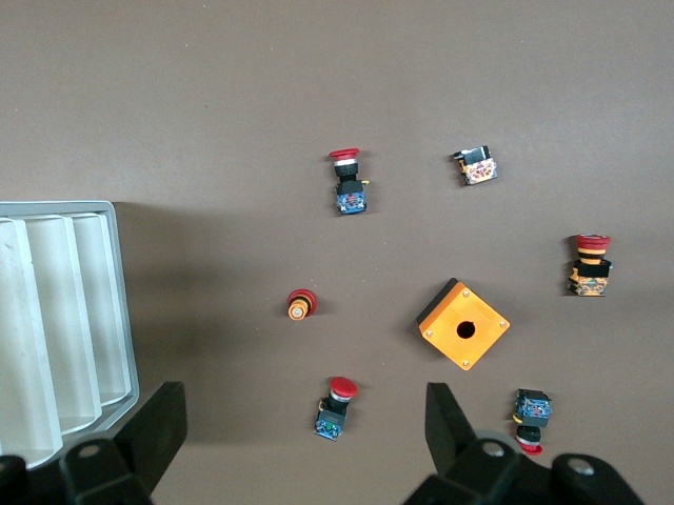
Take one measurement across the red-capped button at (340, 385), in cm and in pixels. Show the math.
True size ~ 3.7 cm
Edges: (330, 381), (356, 393)
Size in the image = sqrt((356 - 330)**2 + (393 - 381)**2) = 29 px
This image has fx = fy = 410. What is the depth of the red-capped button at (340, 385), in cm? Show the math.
Distance = focal length * true size / size in the image = 410 * 3.7 / 29 = 52.3 cm
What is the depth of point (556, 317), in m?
0.531
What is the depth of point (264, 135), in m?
0.515
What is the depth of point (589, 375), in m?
0.541
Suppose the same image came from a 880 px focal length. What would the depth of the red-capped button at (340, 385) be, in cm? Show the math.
Distance = focal length * true size / size in the image = 880 * 3.7 / 29 = 112.3 cm
